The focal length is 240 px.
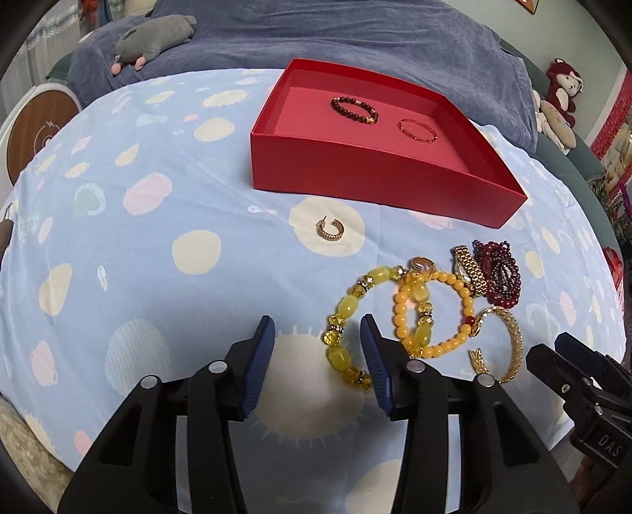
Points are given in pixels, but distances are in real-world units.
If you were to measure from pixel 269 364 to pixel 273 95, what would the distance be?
209 millimetres

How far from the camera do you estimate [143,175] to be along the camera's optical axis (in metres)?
0.17

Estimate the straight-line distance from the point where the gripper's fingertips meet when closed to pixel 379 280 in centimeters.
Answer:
4.8

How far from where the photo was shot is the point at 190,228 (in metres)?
0.15

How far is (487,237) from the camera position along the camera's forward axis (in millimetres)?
189

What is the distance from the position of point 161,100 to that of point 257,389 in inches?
15.87

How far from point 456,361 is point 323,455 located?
0.320 ft

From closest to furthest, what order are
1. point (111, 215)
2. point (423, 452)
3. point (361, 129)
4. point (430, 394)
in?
point (423, 452), point (430, 394), point (111, 215), point (361, 129)

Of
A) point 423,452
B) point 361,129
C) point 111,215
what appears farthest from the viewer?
point 361,129

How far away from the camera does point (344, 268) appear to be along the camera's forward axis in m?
0.15

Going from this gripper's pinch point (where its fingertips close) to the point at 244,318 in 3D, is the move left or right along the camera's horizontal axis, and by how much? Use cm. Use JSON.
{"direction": "left", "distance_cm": 3.9}

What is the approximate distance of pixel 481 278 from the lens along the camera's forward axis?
0.15 metres

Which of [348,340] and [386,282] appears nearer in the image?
[348,340]

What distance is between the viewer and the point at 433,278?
0.507 ft

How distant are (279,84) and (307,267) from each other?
0.19 m

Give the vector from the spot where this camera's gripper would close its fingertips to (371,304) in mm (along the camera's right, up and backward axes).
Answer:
(33, 6, -9)

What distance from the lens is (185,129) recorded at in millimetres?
212

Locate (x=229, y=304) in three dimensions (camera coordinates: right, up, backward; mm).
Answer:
(-48, -26, -127)

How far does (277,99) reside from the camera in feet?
0.67

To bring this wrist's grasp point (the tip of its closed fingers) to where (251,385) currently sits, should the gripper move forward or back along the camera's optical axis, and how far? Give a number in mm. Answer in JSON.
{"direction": "back", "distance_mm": 56}

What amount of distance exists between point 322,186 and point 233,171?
0.07 metres

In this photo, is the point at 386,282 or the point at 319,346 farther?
the point at 386,282

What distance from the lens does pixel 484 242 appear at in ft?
0.60

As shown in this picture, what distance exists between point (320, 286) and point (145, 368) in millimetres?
114

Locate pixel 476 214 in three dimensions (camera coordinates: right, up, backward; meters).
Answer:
(0.146, 0.038, -0.184)

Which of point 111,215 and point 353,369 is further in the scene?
point 111,215

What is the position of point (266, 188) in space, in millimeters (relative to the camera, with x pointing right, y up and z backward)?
(-37, 51, -172)
